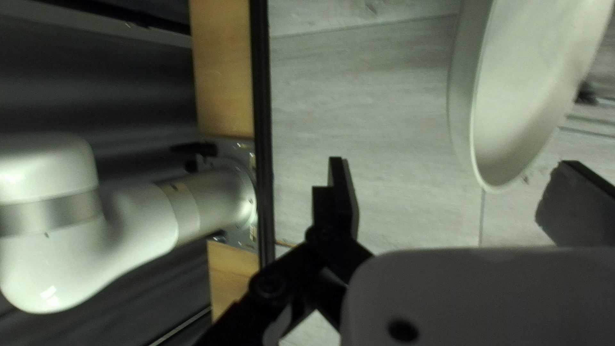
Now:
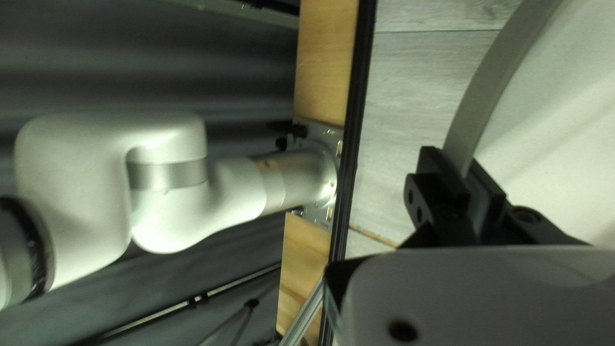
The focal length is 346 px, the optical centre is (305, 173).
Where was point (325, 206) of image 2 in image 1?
[247, 225]
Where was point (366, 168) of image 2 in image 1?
[283, 177]
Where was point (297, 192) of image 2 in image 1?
[213, 215]
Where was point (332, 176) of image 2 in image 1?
[250, 191]
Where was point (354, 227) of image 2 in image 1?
[281, 242]
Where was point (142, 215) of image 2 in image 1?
[16, 266]
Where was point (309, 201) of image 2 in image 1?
[229, 223]
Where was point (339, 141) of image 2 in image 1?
[251, 154]
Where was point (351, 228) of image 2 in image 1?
[277, 243]
